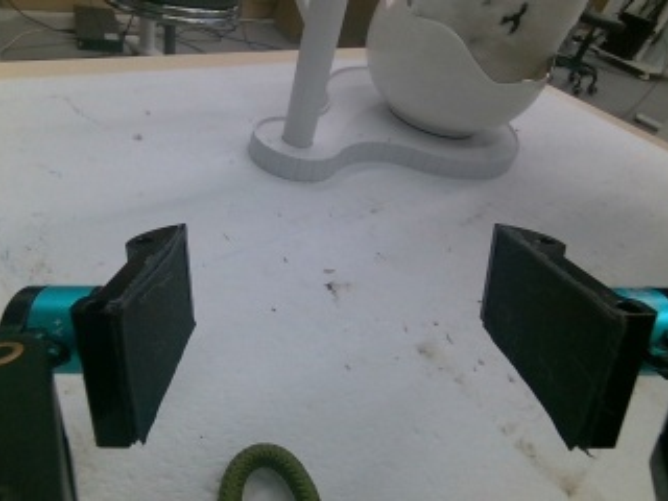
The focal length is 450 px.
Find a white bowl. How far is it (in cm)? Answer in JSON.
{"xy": [435, 86], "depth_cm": 30.3}
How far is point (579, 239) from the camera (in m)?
0.30
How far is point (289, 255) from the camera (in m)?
0.23
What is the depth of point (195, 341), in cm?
17.8
